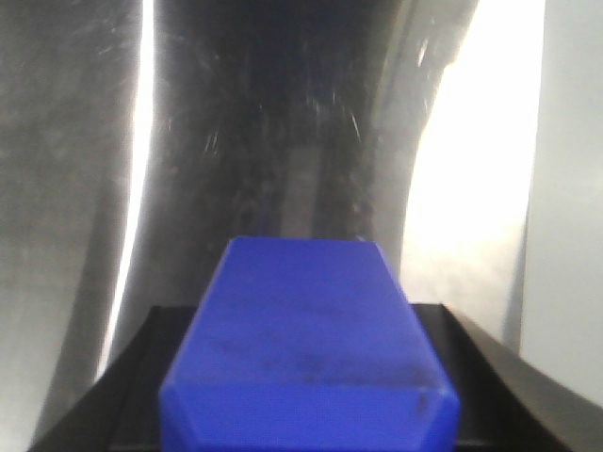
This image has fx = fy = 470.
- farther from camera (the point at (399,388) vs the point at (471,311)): point at (471,311)
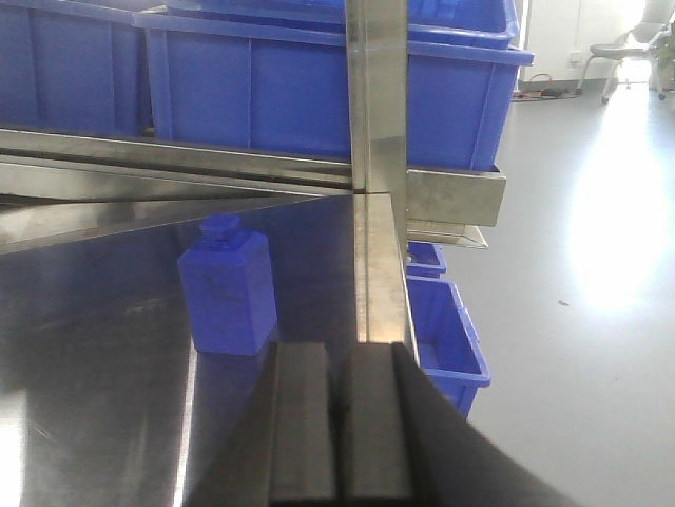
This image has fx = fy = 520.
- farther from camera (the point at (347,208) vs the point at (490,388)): point at (490,388)
